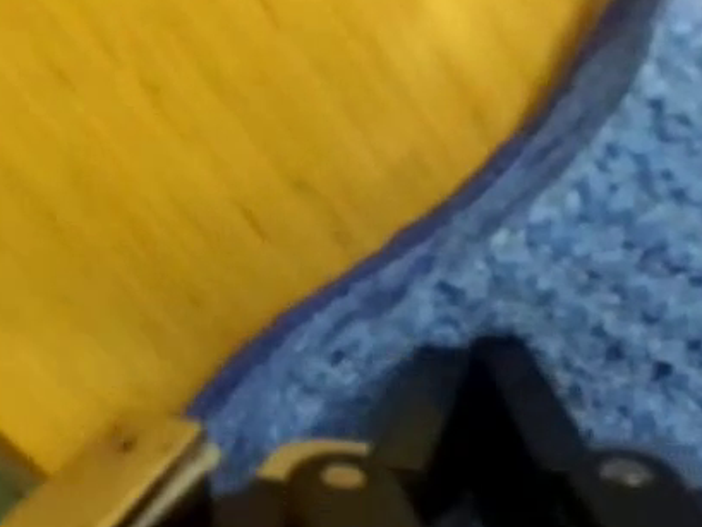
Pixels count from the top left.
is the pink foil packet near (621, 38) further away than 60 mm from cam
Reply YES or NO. not in the image
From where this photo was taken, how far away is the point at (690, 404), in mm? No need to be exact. 164 mm
